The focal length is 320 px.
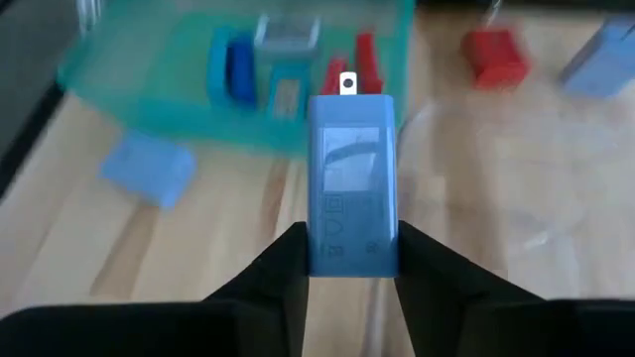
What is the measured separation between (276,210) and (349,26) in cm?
20.7

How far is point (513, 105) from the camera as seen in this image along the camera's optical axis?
298 mm

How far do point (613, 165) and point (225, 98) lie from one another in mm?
338

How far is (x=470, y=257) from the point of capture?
0.24 meters

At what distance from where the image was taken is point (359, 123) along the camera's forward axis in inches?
3.80

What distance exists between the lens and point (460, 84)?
1.013ft

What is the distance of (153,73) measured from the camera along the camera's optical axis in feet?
1.01

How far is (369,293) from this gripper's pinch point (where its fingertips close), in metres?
0.14

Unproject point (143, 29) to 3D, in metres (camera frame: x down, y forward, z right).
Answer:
(-0.143, 0.305, -0.173)

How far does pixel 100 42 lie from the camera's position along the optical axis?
258mm

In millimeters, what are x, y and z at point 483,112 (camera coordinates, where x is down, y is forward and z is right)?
(-61, 295, 148)

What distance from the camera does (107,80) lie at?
0.870ft

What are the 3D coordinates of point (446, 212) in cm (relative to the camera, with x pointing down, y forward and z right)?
(2.7, 25.4, 9.8)

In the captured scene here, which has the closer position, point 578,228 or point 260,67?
point 578,228

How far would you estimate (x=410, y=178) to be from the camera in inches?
10.49

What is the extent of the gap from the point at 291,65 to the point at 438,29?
0.17 metres

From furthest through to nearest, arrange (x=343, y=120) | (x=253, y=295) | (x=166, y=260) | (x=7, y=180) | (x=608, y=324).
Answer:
(x=7, y=180), (x=166, y=260), (x=343, y=120), (x=253, y=295), (x=608, y=324)

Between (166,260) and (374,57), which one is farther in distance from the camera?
(374,57)

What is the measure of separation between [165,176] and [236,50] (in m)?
0.13

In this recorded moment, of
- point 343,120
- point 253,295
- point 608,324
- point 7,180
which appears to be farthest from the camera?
point 7,180

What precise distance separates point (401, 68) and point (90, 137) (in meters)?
0.28

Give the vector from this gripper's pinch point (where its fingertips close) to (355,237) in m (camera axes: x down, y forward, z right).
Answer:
(-0.002, -0.017, -0.001)

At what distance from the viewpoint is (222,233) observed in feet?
0.81

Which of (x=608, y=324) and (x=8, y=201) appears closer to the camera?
(x=608, y=324)

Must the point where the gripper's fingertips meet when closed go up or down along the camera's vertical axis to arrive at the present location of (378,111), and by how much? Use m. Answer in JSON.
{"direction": "up", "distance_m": 0.039}

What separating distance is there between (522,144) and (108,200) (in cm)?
35.2

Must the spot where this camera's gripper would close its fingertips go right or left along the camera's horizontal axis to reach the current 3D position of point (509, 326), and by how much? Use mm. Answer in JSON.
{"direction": "right", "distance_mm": 18}
